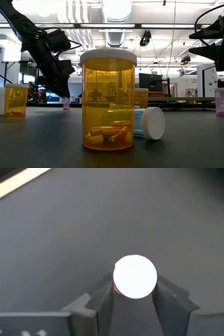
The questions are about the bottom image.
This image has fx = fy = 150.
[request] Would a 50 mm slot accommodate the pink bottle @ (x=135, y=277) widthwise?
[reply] yes
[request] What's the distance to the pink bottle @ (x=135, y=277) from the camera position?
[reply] About 9.3 cm.
